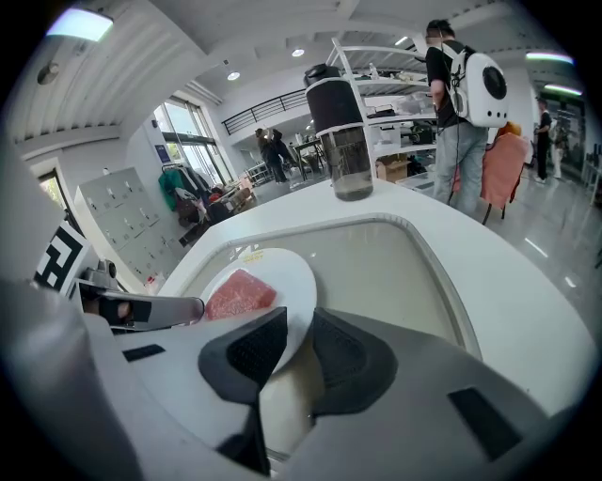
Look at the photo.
- Estimate depth: the point at column 307, row 238. (in millimeters) Reply in plain English.
- Maybe 219mm.
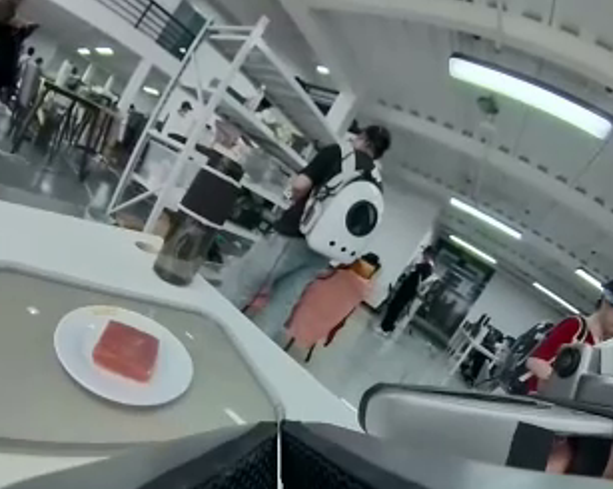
- Estimate depth: the point at column 36, row 148. (in millimeters) Reply in plain English.
- Maybe 2581mm.
